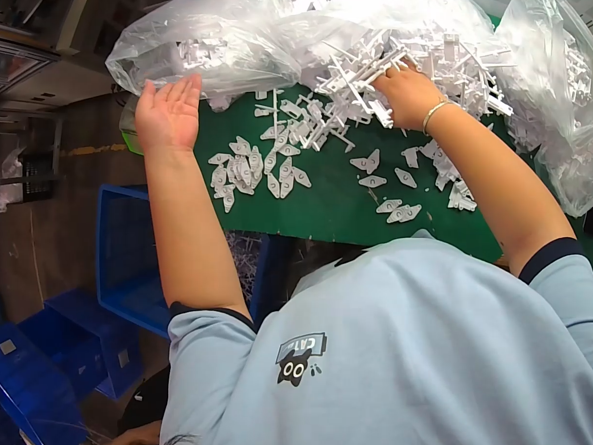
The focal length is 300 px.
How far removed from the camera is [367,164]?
0.580 metres

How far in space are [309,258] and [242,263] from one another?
1.086 ft

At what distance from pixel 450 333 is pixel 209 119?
0.632 m

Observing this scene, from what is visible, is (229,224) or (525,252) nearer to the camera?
(525,252)

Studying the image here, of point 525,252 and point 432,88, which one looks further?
point 432,88

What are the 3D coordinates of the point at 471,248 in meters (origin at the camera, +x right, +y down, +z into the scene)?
(0.376, 0.052, 0.563)

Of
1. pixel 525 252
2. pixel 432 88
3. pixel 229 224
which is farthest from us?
pixel 229 224

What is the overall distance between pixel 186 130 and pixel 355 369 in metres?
0.328

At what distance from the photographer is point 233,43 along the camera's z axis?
0.426 metres

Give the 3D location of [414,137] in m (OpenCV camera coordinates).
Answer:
(0.233, -0.176, 0.554)

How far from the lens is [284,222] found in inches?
24.84

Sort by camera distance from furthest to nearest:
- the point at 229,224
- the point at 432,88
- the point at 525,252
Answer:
1. the point at 229,224
2. the point at 432,88
3. the point at 525,252

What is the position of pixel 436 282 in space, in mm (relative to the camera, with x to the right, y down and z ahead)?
(122, 52, 236)

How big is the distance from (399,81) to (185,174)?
0.321 meters

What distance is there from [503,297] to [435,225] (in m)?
0.403

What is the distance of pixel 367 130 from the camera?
57.2cm

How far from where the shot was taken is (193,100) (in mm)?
377

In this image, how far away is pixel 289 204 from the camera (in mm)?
626

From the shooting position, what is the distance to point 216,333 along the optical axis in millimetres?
295

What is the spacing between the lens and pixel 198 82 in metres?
0.376

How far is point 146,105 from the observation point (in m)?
0.319

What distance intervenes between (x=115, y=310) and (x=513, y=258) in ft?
4.508
